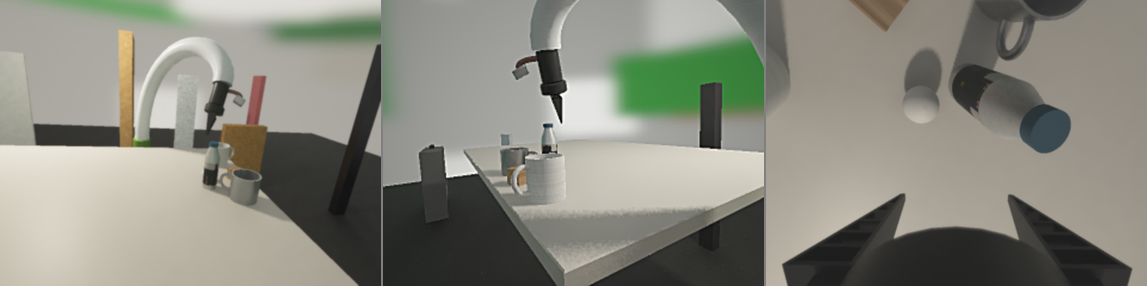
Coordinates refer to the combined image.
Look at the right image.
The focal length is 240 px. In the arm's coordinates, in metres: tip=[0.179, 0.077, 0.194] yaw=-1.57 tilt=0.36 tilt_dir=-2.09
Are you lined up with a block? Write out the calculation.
Block: at (879, 2)
Where the gripper would land: (918, 122)
Error right in the picture ≈ -0.027 m
Error up in the picture ≈ 0.109 m
Picture right, in the arm's axes = (cos(yaw), sin(yaw)) = (cos(-1.57), sin(-1.57)) = (0.001, -1.000)
Picture up, in the arm's axes = (-sin(yaw), cos(yaw)) = (1.000, 0.001)
Move = error right × picture right + error up × picture up = -0.027 × (0.001, -1.000) + 0.109 × (1.000, 0.001) = (0.109, 0.027) m
Goal = tip + move = (0.179, 0.077) + (0.109, 0.027) = (0.288, 0.104) m
Distance to move = √(0.109² + 0.027²) = 0.112 m
Lined up (within 0.02 m)? 0.112 ≥ 0.02, so no
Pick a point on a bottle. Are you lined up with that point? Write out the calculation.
Bottle: at (1009, 107)
Where the gripper would land: (918, 122)
Error right in the picture ≈ 0.050 m
Error up in the picture ≈ 0.040 m
Picture right, in the arm's axes = (cos(yaw), sin(yaw)) = (cos(-1.57), sin(-1.57)) = (0.001, -1.000)
Picture up, in the arm's axes = (-sin(yaw), cos(yaw)) = (1.000, 0.001)
Move = error right × picture right + error up × picture up = 0.050 × (0.001, -1.000) + 0.040 × (1.000, 0.001) = (0.040, -0.050) m
Goal = tip + move = (0.179, 0.077) + (0.040, -0.050) = (0.219, 0.027) m
Distance to move = √(0.040² + (-0.050)²) = 0.064 m
Lined up (within 0.02 m)? 0.064 ≥ 0.02, so no
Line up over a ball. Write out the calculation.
Ball: at (921, 104)
Where the gripper would land: (918, 122)
Error right in the picture ≈ 0.002 m
Error up in the picture ≈ 0.023 m
Picture right, in the arm's axes = (cos(yaw), sin(yaw)) = (cos(-1.57), sin(-1.57)) = (0.001, -1.000)
Picture up, in the arm's axes = (-sin(yaw), cos(yaw)) = (1.000, 0.001)
Move = error right × picture right + error up × picture up = 0.002 × (0.001, -1.000) + 0.023 × (1.000, 0.001) = (0.023, -0.002) m
Goal = tip + move = (0.179, 0.077) + (0.023, -0.002) = (0.202, 0.075) m
Distance to move = √(0.023² + (-0.002)²) = 0.023 m
Lined up before the move (within 0.02 m)? 0.023 ≥ 0.02, so no
